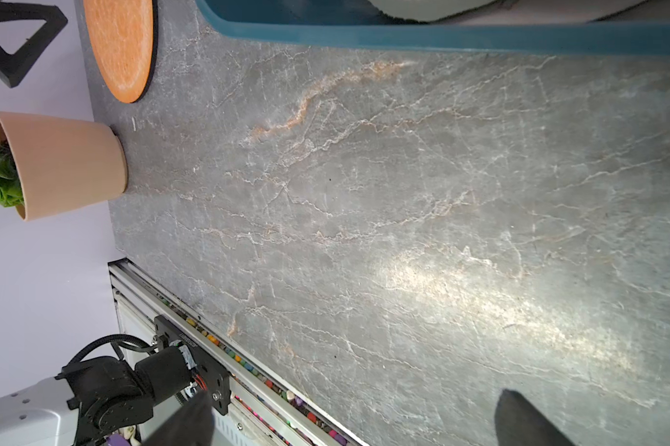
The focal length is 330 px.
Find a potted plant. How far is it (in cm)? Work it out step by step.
Pixel: (61, 165)
Edge pixels: (25, 219), (33, 114)
Span in pixels = √((33 - 25)² + (219 - 114)²) = 105 px
Real span ≈ 12.7 cm
Distance from the camera = focal length × real span / span in pixels = 330 × 12.7 / 105 = 39.9 cm
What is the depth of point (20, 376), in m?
0.62
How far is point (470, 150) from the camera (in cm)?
18.6
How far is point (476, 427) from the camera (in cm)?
22.3
